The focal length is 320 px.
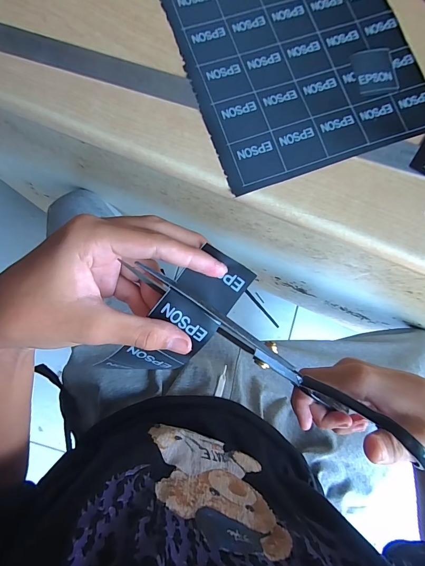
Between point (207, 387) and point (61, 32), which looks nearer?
point (61, 32)

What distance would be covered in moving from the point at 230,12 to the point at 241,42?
0.033m

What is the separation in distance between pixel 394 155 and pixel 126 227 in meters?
0.254

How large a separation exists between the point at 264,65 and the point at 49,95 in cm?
19.6

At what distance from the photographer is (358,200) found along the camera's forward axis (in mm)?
280

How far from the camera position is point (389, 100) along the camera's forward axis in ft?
0.967

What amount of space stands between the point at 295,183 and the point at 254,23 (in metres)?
0.161

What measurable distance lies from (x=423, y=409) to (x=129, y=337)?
0.702ft

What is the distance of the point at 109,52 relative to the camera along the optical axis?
0.286 meters

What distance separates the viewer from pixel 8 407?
0.221 metres

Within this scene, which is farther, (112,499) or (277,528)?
(277,528)

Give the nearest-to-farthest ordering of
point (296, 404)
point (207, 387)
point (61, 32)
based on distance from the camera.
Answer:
point (296, 404)
point (61, 32)
point (207, 387)

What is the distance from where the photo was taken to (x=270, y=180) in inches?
10.95

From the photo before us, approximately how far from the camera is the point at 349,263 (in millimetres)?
400

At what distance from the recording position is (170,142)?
10.95 inches

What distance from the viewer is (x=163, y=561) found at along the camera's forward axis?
188 millimetres

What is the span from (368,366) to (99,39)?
0.365m

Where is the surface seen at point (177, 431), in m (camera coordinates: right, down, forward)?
(-0.036, 0.153, 0.325)

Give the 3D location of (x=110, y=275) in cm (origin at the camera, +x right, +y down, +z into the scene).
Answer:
(-6.7, -0.5, 20.9)

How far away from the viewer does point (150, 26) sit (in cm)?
29.2

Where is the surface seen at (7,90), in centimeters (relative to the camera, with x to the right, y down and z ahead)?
(-17.9, -16.8, 27.7)

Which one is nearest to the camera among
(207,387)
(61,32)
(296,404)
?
(296,404)
